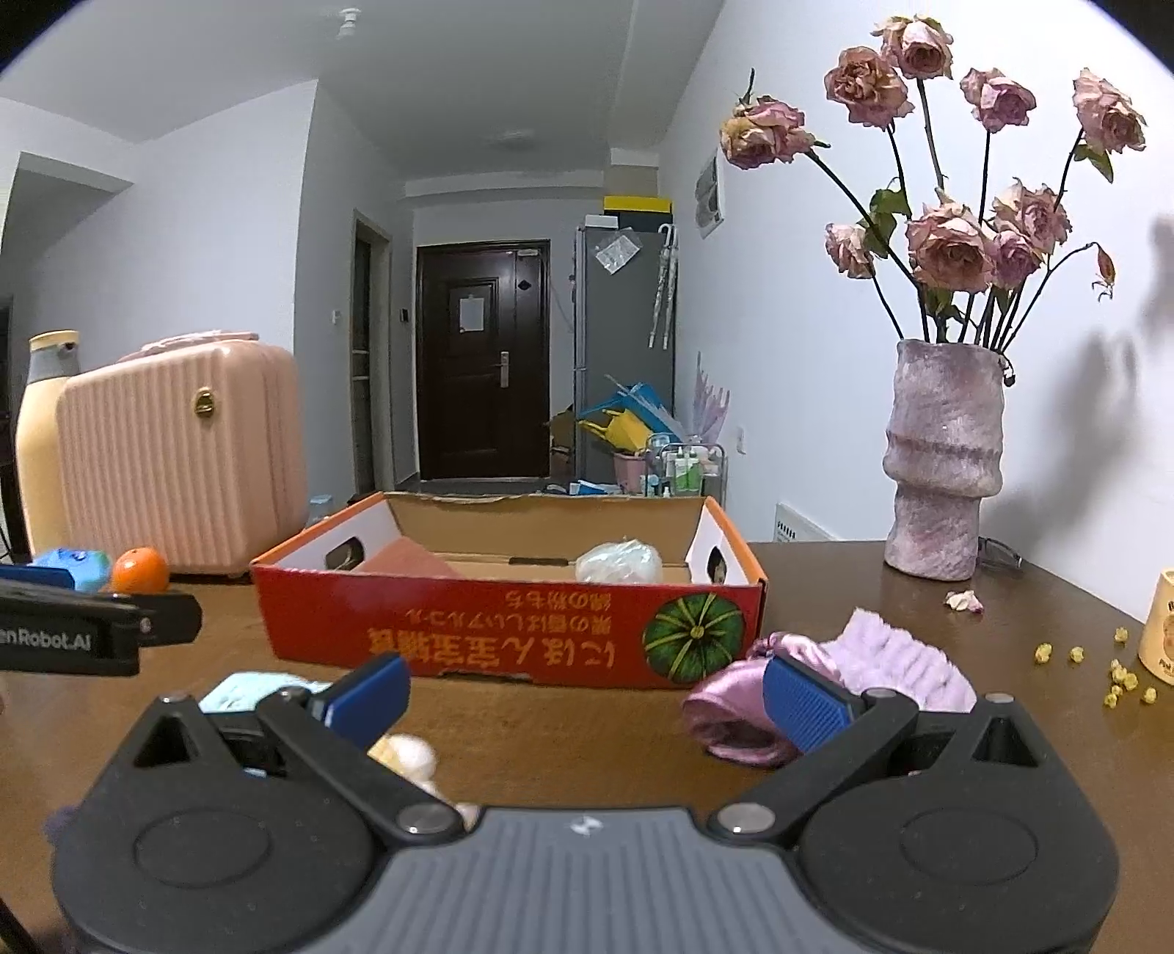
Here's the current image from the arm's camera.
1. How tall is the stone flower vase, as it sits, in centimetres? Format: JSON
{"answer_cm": 22.9}
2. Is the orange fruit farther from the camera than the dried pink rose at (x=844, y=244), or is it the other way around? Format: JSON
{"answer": "dried pink rose"}
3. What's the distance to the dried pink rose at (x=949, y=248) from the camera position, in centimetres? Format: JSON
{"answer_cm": 28.8}
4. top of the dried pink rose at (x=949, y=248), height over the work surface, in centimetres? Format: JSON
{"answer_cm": 33.0}
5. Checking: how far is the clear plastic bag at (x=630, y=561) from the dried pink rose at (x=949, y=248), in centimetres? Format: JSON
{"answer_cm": 33.3}
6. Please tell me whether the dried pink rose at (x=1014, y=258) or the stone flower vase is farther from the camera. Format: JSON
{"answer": "stone flower vase"}
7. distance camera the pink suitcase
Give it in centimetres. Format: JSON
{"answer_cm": 41.7}
